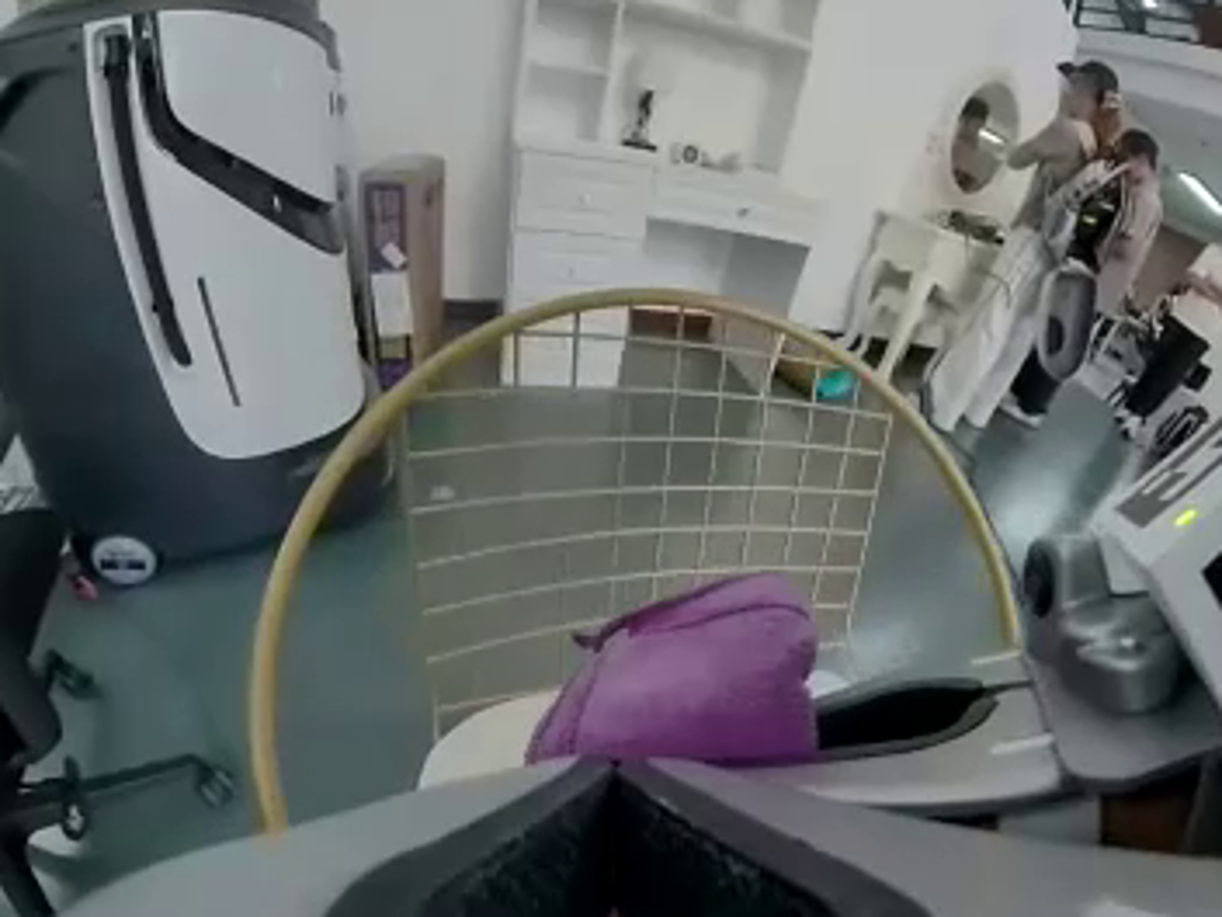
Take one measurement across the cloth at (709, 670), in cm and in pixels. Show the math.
Physical size ≈ 7.3 cm
Edge pixels: (578, 670), (810, 670)
Size in the image = 810 - 578 = 232 px
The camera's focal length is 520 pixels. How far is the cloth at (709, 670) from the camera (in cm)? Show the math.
Depth = focal length * physical size / size in the image = 520 * 7.3 / 232 = 16.4 cm
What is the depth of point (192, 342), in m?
0.713
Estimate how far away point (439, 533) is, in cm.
113.3
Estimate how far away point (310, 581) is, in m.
0.967
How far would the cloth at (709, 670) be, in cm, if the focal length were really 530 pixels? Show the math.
Depth = focal length * physical size / size in the image = 530 * 7.3 / 232 = 16.7 cm
